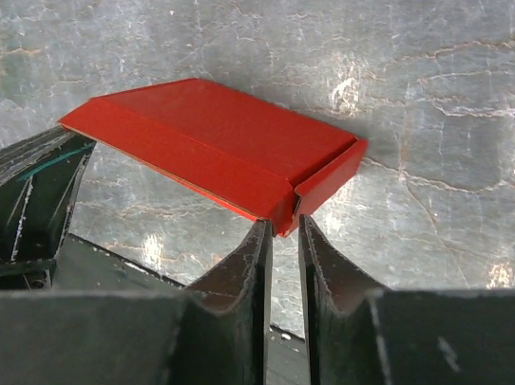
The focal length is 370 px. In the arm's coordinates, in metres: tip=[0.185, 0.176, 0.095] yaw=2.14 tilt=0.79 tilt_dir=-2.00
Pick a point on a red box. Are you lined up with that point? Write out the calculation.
Red box: at (270, 162)
Where the gripper would land, going straight down: (297, 215)
Offset right in the image ≈ -0.016 m
Offset up in the image ≈ 0.020 m
Image right, in the arm's axes = (cos(yaw), sin(yaw)) = (cos(2.14), sin(2.14)) = (-0.539, 0.842)
Image up, in the arm's axes = (-sin(yaw), cos(yaw)) = (-0.842, -0.539)
Move = offset right * image right + offset up * image up = -0.016 * (-0.539, 0.842) + 0.020 * (-0.842, -0.539) = (-0.008, -0.024) m
Target = tip + move = (0.185, 0.176) + (-0.008, -0.024) = (0.177, 0.152) m
Length of the move = sqrt((-0.008)^2 + (-0.024)^2) = 0.025 m
Lined up (within 0.02 m)? 0.025 >= 0.02, so no
